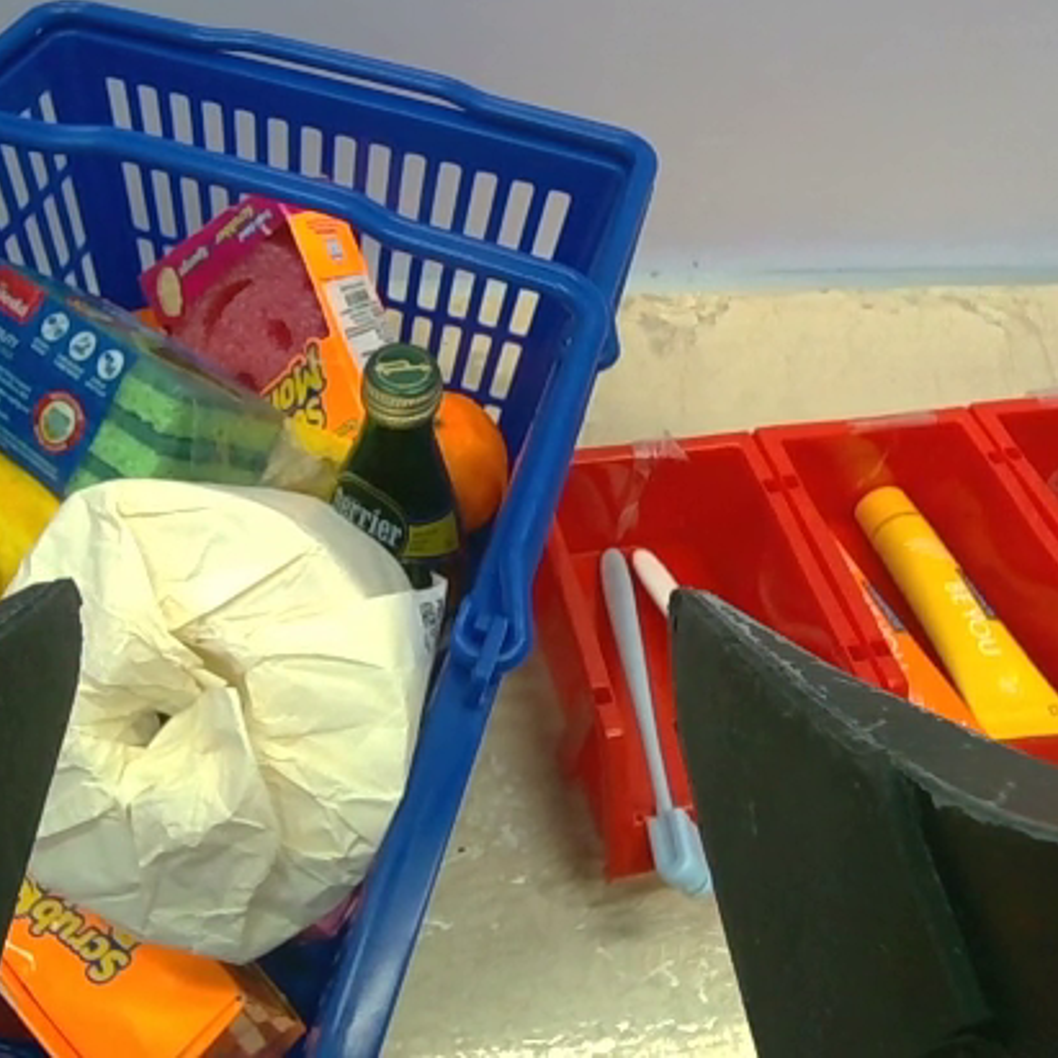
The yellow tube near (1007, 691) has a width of 3.3 centimeters.
